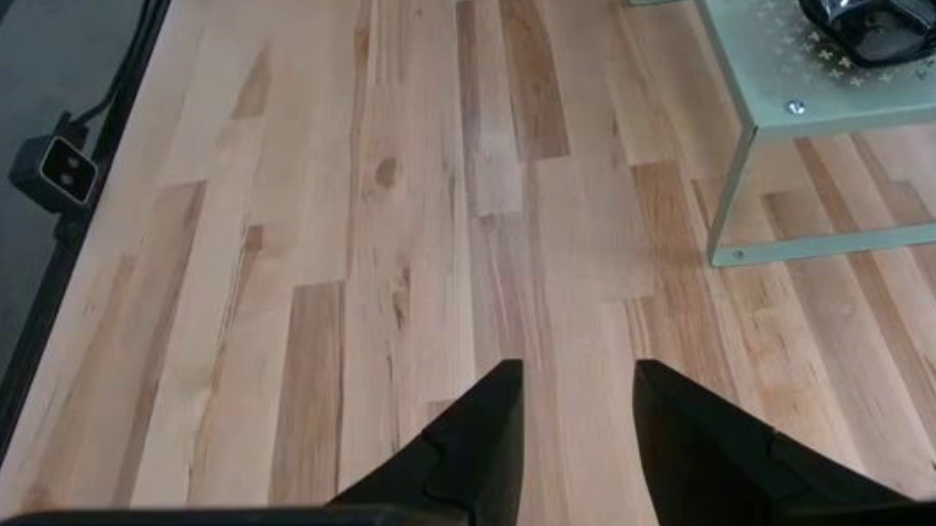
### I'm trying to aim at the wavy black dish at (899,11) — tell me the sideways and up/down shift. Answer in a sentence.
Relative to where the gripper currently aims, the wavy black dish lies 17.5 cm to the right and 8.3 cm up.

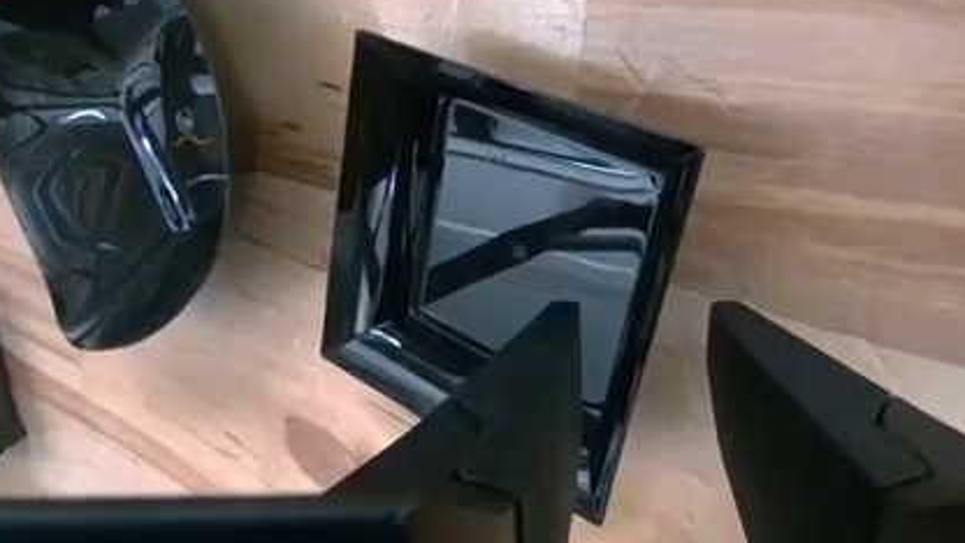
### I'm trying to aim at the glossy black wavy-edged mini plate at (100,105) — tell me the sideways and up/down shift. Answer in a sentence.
Relative to where the gripper currently aims, the glossy black wavy-edged mini plate at (100,105) lies 11.0 cm to the left and 1.9 cm up.

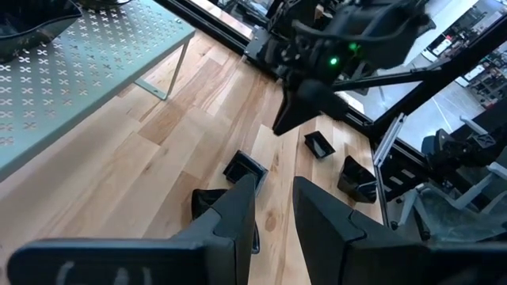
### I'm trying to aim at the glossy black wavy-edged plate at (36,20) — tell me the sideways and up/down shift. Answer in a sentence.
Relative to where the gripper currently aims, the glossy black wavy-edged plate at (36,20) lies 19.0 cm to the left and 8.0 cm up.

